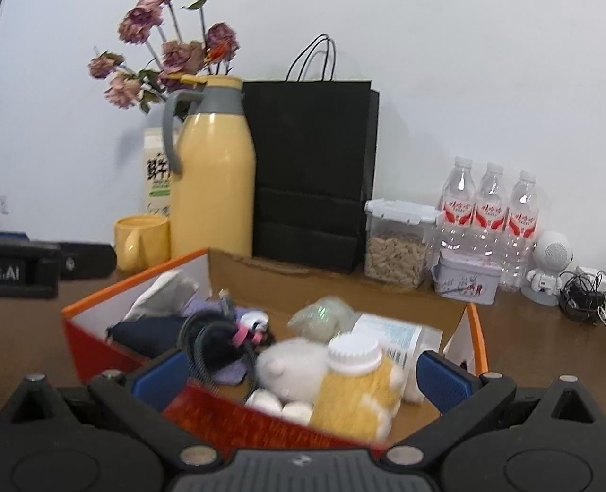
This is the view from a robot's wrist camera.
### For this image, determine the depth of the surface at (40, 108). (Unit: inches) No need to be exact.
38

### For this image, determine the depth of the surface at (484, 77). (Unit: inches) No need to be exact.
21

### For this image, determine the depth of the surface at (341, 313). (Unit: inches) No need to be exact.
13

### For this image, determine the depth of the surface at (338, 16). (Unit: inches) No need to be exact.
24

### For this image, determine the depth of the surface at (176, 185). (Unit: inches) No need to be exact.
20

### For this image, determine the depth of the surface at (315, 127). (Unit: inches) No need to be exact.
22

